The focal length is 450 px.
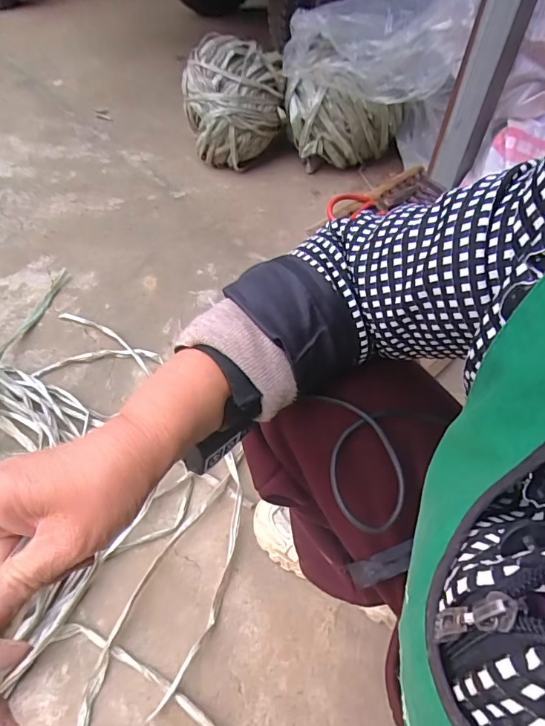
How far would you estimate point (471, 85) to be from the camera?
0.93 metres

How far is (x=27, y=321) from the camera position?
1006 mm

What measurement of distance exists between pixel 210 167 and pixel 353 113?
0.49 meters

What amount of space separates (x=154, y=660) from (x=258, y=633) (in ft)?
0.47

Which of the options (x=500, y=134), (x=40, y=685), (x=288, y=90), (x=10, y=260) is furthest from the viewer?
(x=288, y=90)

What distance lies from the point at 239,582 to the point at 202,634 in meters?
0.08

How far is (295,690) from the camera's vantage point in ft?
1.95

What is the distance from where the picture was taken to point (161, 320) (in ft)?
3.30

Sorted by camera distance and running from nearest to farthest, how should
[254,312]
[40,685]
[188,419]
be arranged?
1. [188,419]
2. [254,312]
3. [40,685]

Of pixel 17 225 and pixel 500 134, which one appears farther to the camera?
pixel 17 225

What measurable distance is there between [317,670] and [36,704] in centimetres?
36.3

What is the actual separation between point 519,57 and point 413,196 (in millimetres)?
442

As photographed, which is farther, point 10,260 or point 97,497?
point 10,260

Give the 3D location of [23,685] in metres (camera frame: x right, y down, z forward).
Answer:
(-0.323, 0.418, 0.587)

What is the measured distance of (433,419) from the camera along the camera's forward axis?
39.0cm

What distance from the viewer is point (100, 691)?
58.7 centimetres

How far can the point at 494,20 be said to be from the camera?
0.86 meters

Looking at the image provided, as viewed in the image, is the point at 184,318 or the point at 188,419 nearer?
the point at 188,419

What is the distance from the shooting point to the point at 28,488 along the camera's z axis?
0.699ft

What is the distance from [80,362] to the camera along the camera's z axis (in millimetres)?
929

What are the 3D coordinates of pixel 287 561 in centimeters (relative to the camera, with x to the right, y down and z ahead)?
(2.2, 29.3, 66.9)

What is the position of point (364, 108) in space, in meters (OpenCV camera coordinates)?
(0.263, -0.724, 1.290)

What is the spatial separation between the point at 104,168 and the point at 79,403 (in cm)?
103.9
